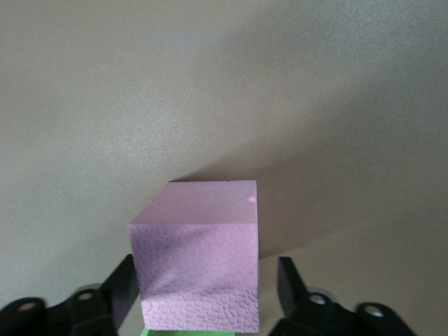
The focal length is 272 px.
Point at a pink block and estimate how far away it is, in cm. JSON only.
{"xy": [199, 245], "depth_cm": 12.3}
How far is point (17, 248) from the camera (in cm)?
20.9
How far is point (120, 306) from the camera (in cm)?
12.4
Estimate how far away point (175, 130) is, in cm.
17.3
